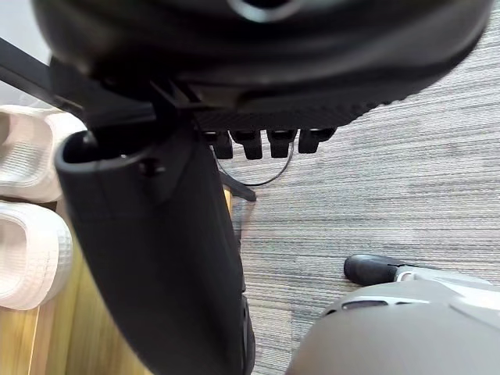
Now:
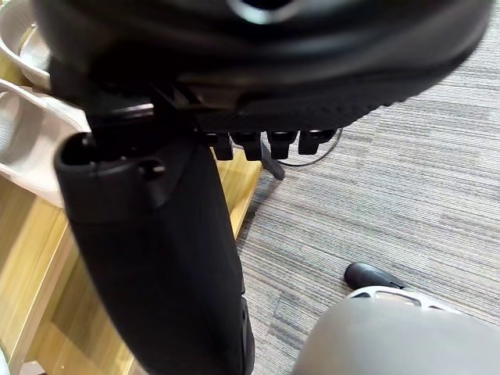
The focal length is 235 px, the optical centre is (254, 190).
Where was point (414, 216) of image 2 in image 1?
[385, 195]
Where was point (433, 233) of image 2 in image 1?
[407, 204]
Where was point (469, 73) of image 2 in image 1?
hidden
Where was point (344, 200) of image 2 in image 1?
[318, 201]
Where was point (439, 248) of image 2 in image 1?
[418, 217]
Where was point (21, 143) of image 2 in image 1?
out of view
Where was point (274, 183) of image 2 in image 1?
[249, 207]
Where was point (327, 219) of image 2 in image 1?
[309, 223]
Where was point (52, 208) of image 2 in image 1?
[17, 312]
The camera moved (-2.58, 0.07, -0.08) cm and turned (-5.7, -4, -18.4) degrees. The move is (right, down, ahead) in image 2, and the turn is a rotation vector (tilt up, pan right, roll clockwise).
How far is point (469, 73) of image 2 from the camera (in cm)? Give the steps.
Same point in image 1: hidden, so can't triangulate
Depth by eye ≈ 52.2 cm
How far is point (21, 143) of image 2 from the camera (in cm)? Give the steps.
Same point in image 1: out of view, so can't triangulate
Depth by eye ≈ 22.4 cm
